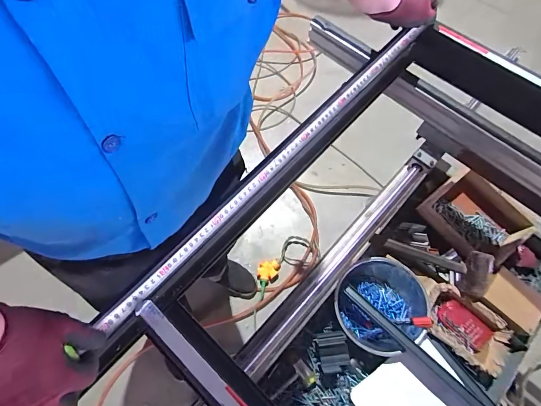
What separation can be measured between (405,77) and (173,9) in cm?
65.9

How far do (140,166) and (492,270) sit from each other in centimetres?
83.3

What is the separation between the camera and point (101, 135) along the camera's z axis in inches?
8.93

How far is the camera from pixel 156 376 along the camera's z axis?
1201 mm

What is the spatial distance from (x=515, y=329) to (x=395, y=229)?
1.120 ft

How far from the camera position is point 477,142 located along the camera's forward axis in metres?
0.691

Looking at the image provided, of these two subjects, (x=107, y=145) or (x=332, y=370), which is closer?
(x=107, y=145)

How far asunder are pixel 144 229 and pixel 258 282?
1094mm

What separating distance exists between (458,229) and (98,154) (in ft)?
2.841

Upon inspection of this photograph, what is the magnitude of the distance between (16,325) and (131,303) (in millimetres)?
143

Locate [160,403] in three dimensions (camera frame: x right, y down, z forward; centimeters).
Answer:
(-40.2, 72.9, 115.5)

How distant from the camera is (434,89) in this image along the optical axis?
0.691 meters

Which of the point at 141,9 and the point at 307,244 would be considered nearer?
the point at 141,9

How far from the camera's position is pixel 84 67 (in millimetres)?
182

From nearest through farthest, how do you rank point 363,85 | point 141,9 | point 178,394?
point 141,9, point 363,85, point 178,394

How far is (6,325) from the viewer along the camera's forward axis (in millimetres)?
283

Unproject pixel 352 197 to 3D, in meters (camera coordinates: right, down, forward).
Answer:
(0.384, -0.023, 1.549)

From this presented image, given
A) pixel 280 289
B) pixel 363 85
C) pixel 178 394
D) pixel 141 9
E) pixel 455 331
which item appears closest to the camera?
pixel 141 9

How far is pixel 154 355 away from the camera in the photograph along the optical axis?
1.244 metres

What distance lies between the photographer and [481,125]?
0.676m

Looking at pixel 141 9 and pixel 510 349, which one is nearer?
pixel 141 9

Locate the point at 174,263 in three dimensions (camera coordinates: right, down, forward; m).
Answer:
(-0.135, 0.084, 0.443)

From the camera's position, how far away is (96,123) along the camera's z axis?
0.214 m
